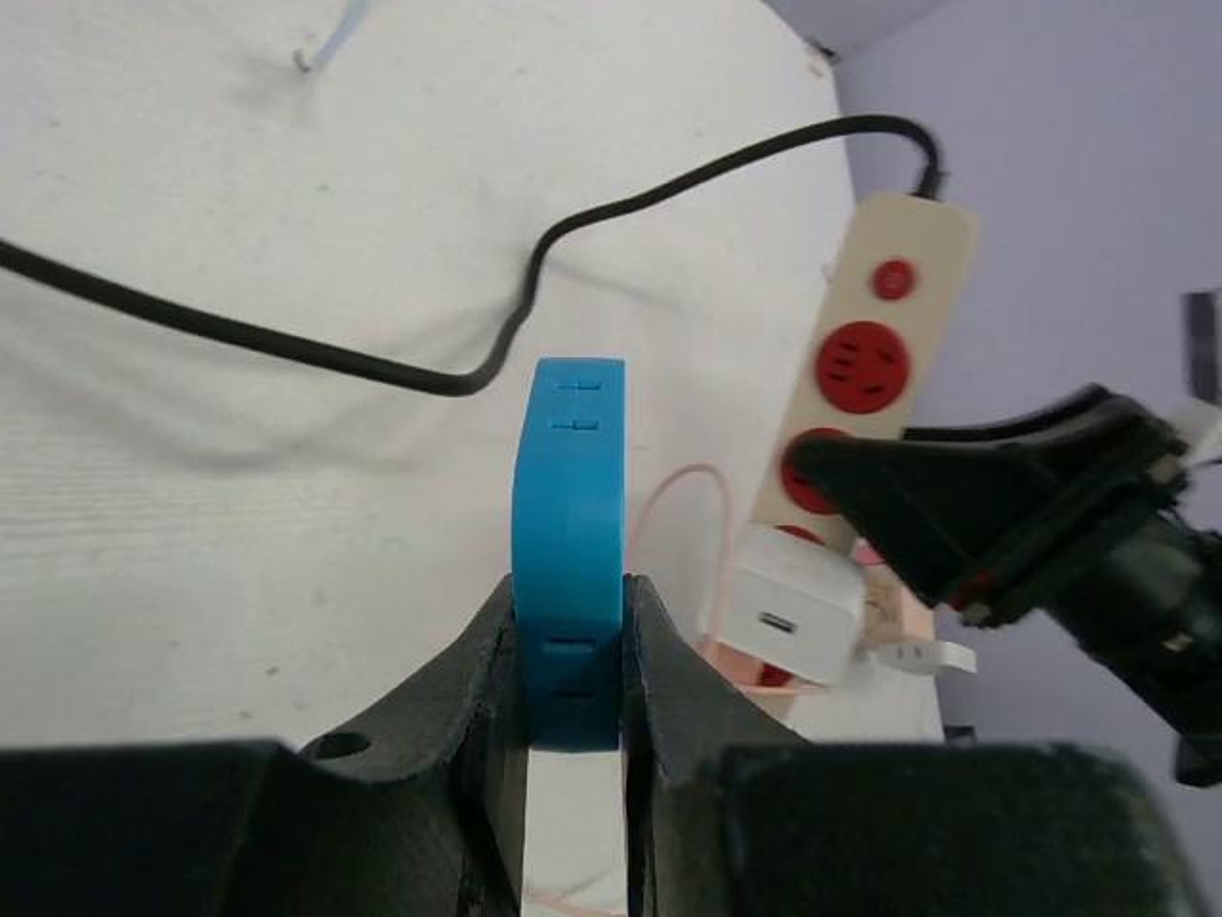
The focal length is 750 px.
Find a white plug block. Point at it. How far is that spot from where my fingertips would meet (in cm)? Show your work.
Where the fingertips would meet: pixel (582, 587), depth ≈ 14.8 cm
White plug block: pixel (795, 593), depth ≈ 26.0 cm
Ahead = object depth − fingertip depth = 26.0 − 14.8 = 11.2 cm
Right of the fingertips ≈ 6.8 cm
Down from the fingertips ≈ 2.1 cm
Distance = √(ahead² + right² + down²) = √(11.2² + 6.8² + 2.1²) = 13.3 cm
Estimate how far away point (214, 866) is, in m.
0.04
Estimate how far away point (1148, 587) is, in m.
0.26
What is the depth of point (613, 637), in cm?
11.5
